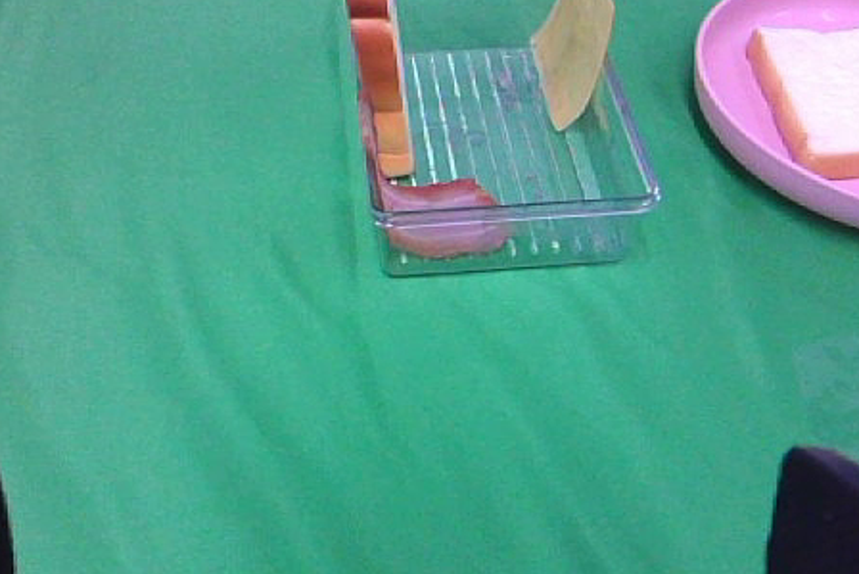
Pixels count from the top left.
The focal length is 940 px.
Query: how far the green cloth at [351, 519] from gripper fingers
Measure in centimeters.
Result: 26.8 cm, roughly.
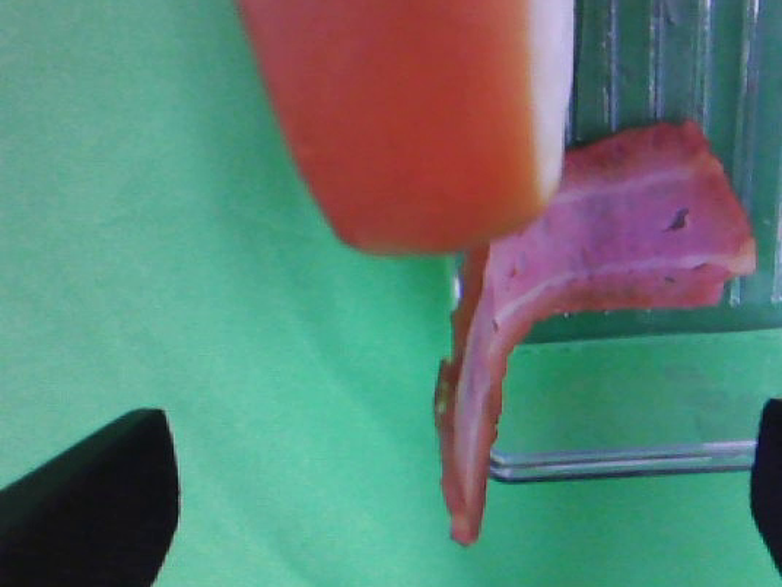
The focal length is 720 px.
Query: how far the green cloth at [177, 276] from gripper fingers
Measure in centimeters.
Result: 10.9 cm, roughly.
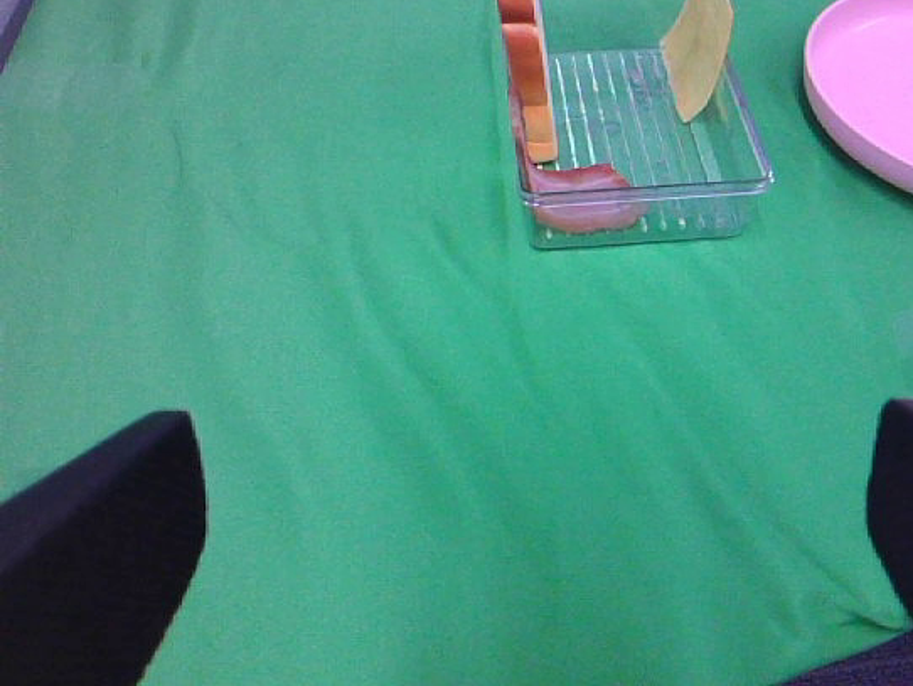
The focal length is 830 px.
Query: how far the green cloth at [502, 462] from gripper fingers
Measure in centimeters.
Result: 26.8 cm, roughly.
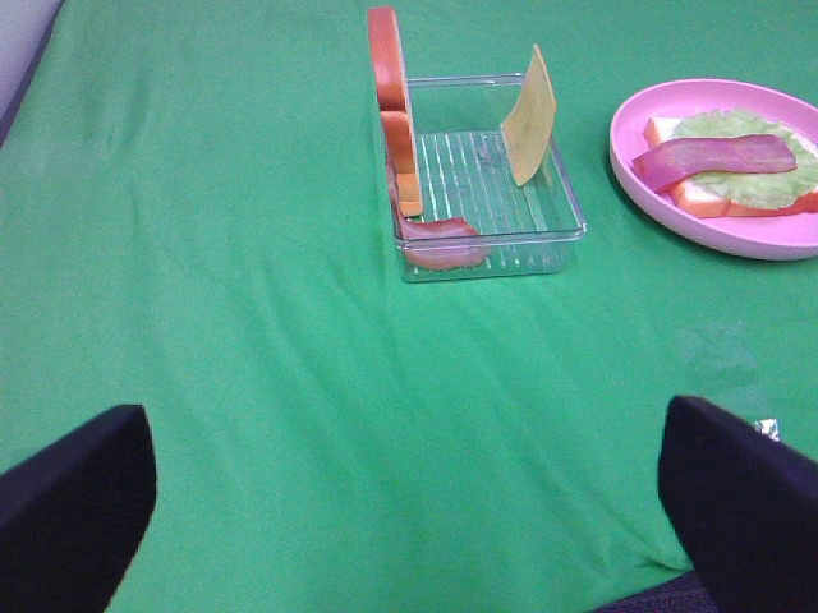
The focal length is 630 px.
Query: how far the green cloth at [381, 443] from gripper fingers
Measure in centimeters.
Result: 26.9 cm, roughly.
